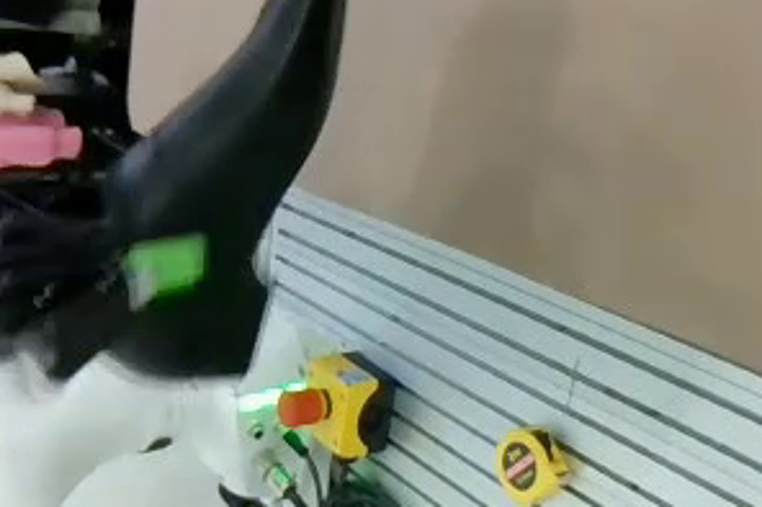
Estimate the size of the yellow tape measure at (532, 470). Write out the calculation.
Physical size ≈ 5.9 cm
Edge pixels: (515, 430), (544, 498)
Size in pixels = √((544 - 515)² + (498 - 430)²) = 74 px
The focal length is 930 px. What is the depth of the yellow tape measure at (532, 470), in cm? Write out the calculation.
Depth = focal length × physical size / size in pixels = 930 × 5.9 / 74 = 74.1 cm
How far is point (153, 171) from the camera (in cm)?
44.5
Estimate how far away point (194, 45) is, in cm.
84.8
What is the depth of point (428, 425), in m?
0.87
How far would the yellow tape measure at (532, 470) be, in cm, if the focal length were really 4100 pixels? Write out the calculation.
Depth = focal length × physical size / size in pixels = 4100 × 5.9 / 74 = 326.9 cm
